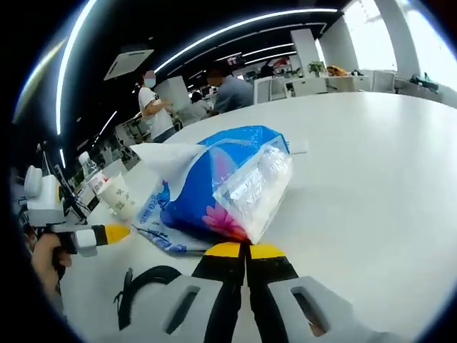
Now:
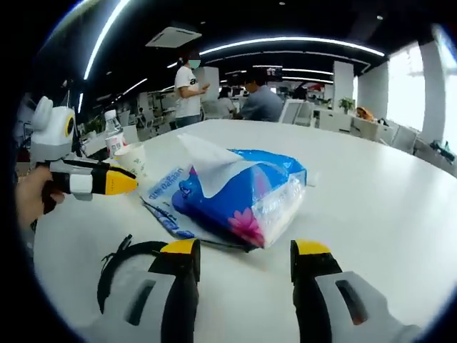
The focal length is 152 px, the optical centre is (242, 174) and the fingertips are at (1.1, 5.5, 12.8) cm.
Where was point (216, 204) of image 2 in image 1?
[188, 205]
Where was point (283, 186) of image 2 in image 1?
[251, 159]
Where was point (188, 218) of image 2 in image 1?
[178, 231]
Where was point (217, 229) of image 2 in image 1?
[205, 234]
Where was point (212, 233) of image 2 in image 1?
[203, 240]
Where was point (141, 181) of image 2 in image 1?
[129, 210]
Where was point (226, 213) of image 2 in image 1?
[197, 212]
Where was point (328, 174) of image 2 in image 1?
[315, 140]
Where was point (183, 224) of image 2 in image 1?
[174, 238]
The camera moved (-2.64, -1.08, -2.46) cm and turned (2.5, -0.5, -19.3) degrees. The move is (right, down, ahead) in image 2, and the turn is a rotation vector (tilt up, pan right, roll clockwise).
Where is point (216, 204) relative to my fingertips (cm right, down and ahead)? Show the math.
In image 1: (188, 205)
Lens distortion: too large to triangulate
Depth ≈ 15.2 cm
Right of the camera = (x - centre x) * depth / focal length = (216 - 242) * 15.2 / 152 = -2.6 cm
Down from the camera = (y - centre y) * depth / focal length = (204 - 174) * 15.2 / 152 = 3.0 cm
From the fingertips = (right, down, depth) - fingertips = (-2.6, 3.0, 15.2) - (1.1, 5.5, 12.8) = (-3.7, -2.5, 2.4) cm
Between the fingers? no
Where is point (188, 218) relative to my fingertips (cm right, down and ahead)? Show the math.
In image 1: (178, 231)
Lens distortion: too large to triangulate
Depth ≈ 18.8 cm
Right of the camera ≈ -7.2 cm
Down from the camera ≈ 5.9 cm
From the fingertips = (right, down, depth) - fingertips = (-7.2, 5.9, 18.8) - (1.1, 5.5, 12.8) = (-8.3, 0.4, 6.0) cm
Between the fingers? no
